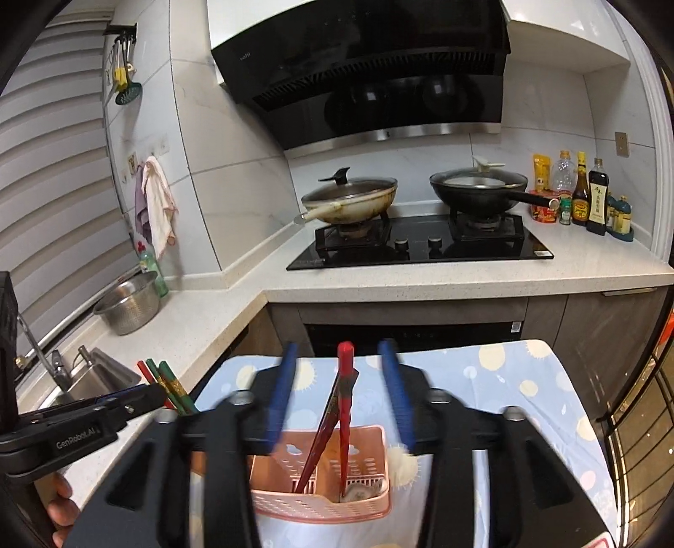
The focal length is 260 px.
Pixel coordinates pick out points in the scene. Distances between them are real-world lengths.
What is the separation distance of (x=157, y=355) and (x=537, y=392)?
2.464 ft

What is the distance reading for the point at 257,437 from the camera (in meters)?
0.066

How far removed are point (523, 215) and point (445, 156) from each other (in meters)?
0.391

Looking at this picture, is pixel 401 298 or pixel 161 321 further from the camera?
pixel 161 321

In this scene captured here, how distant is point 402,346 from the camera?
0.654 m

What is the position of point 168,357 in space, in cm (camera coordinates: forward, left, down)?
(46.9, 37.4, 16.3)

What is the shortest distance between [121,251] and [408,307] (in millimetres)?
1027

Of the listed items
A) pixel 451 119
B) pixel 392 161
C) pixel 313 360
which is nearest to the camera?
pixel 313 360

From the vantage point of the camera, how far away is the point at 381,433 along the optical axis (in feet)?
0.620

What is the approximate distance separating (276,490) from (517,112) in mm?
1276

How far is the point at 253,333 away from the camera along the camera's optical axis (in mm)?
640

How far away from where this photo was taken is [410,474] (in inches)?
10.02

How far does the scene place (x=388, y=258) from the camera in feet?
2.233

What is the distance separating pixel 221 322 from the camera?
1.857ft

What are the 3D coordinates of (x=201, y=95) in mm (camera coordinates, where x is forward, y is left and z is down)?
(564, 421, -578)

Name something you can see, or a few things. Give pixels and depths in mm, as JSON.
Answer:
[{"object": "pink plastic utensil holder", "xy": [320, 502], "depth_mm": 159}, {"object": "black hob", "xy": [421, 249], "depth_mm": 686}, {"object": "blue patterned cloth", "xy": [506, 380], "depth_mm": 336}]

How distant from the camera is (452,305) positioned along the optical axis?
55.0 centimetres

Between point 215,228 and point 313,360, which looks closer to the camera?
point 313,360
